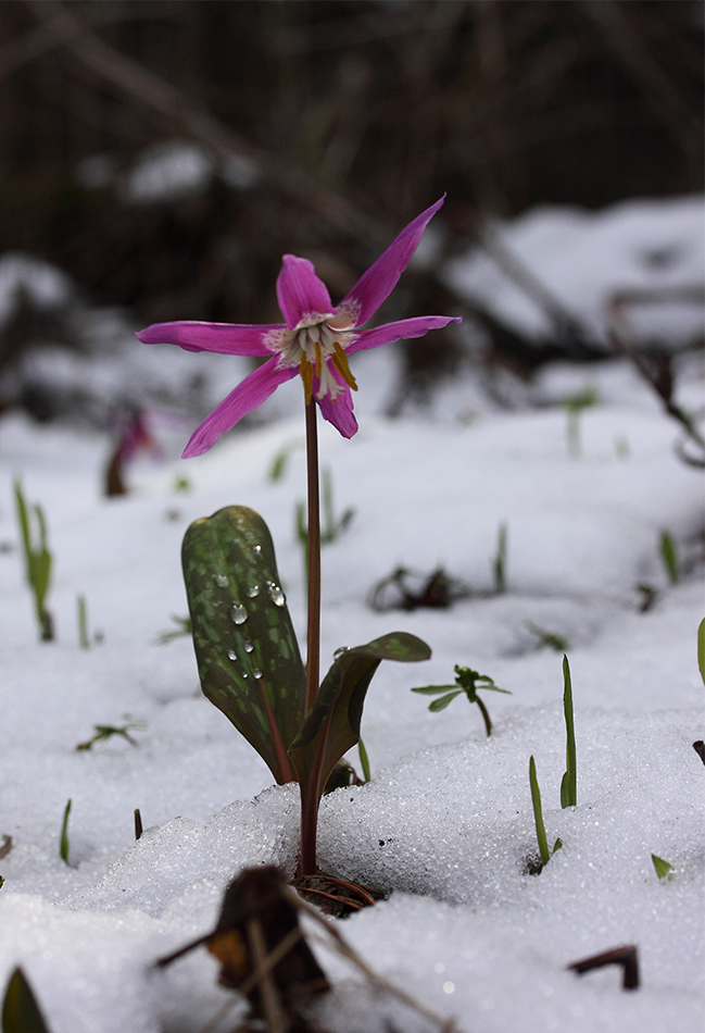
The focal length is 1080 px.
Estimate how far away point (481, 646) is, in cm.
29.1
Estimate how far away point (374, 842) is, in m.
0.185
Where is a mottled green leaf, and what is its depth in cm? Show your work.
Position in the image: (246, 632)
Endpoints: (217, 512), (280, 782)
Span in the image = √((280 - 217)² + (782 - 512)²) = 277 px
Real span ≈ 5.2 cm
Depth = focal length · real span / span in the image = 1080 · 5.2 / 277 = 20.3 cm
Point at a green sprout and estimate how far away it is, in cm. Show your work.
Position in the image: (36, 560)
Endpoints: (19, 480), (49, 641)
Span in the image = √((49 - 19)² + (641 - 480)²) = 164 px
Real span ≈ 4.6 cm
Depth = focal length · real span / span in the image = 1080 · 4.6 / 164 = 30.3 cm
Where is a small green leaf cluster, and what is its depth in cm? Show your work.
Position in the image: (461, 688)
Endpoints: (412, 691), (511, 693)
Span in the image = √((511 - 412)² + (693 - 691)²) = 99 px
Real span ≈ 2.0 cm
Depth = focal length · real span / span in the image = 1080 · 2.0 / 99 = 21.8 cm
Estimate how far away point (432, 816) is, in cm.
18.8
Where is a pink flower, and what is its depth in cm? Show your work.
Position in the image: (304, 337)
Endpoints: (185, 448), (441, 202)
Span in the image = √((441 - 185)² + (448 - 202)²) = 355 px
Real span ≈ 6.2 cm
Depth = focal length · real span / span in the image = 1080 · 6.2 / 355 = 18.9 cm
